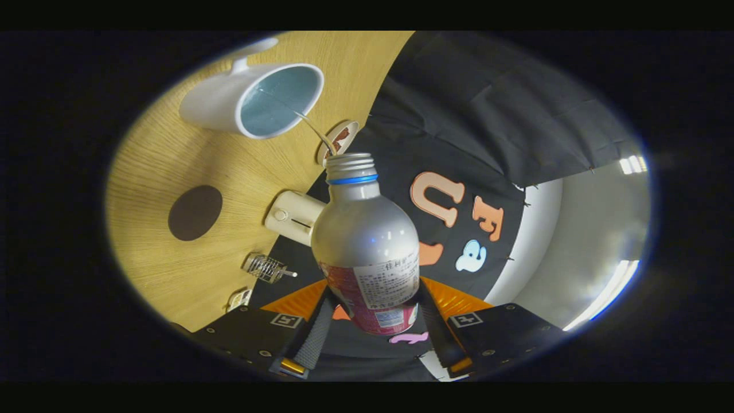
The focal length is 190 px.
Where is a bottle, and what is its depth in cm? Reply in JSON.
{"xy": [363, 236], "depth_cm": 9.4}
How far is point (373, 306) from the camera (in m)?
0.107
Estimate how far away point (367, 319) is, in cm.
11.5
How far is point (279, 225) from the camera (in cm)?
43.5
